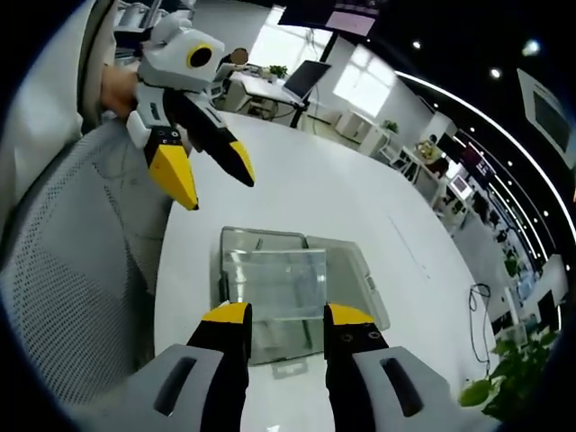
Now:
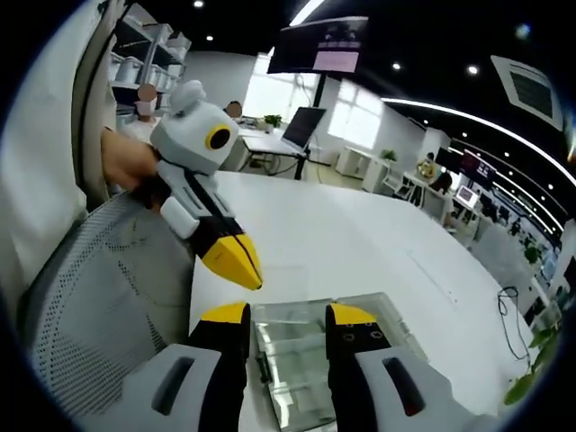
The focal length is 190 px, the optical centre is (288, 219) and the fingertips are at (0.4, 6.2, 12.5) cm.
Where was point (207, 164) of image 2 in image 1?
[188, 81]
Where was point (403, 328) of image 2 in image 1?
[370, 284]
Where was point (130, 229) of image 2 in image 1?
[118, 156]
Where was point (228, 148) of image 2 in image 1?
[211, 69]
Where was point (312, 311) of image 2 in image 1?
[281, 244]
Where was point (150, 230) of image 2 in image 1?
[138, 159]
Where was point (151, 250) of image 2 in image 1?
[136, 181]
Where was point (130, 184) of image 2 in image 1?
[122, 111]
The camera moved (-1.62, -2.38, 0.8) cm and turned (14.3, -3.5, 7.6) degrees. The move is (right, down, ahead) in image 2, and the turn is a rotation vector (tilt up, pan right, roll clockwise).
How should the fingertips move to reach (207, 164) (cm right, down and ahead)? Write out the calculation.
Match in image 1: (188, 81)
Lens distortion: too large to triangulate
Depth by eye: about 17.5 cm
Right of the camera: about -8.2 cm
Down from the camera: about -5.6 cm
From the fingertips = (right, down, depth) - fingertips = (-8.2, -5.6, 17.5) - (0.4, 6.2, 12.5) = (-8.6, -11.8, 5.0) cm
Between the fingers? no
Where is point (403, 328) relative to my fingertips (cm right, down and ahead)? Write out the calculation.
Match in image 1: (370, 284)
Lens distortion: too large to triangulate
Depth by eye: about 22.7 cm
Right of the camera: about 18.5 cm
Down from the camera: about 17.5 cm
From the fingertips = (right, down, depth) - fingertips = (18.5, 17.5, 22.7) - (0.4, 6.2, 12.5) = (18.1, 11.3, 10.2) cm
Between the fingers? no
